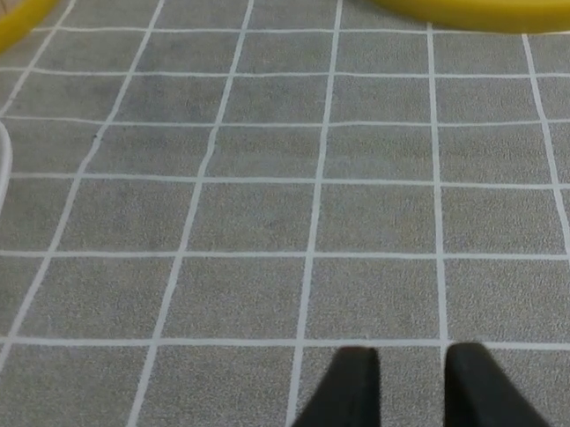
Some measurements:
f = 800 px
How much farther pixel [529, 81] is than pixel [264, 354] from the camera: 0.102 meters.
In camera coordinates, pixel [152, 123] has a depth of 0.372 meters.
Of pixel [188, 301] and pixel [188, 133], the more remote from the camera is pixel [188, 133].
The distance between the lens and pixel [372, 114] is 0.363 meters.
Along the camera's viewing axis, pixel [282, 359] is 0.269 meters out.
